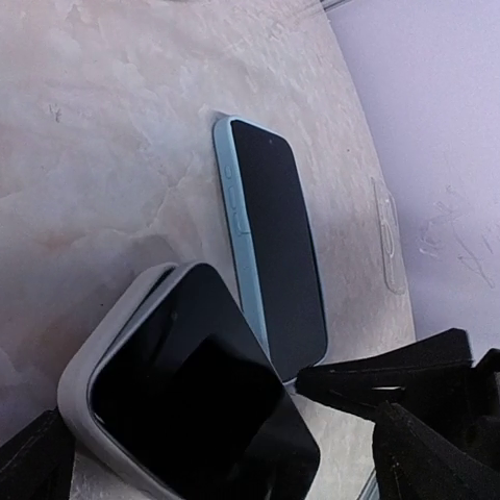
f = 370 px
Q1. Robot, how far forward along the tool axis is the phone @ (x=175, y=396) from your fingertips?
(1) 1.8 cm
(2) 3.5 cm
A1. (1) 1.8 cm

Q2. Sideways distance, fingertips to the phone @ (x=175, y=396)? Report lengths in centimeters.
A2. Left 1.4 cm.

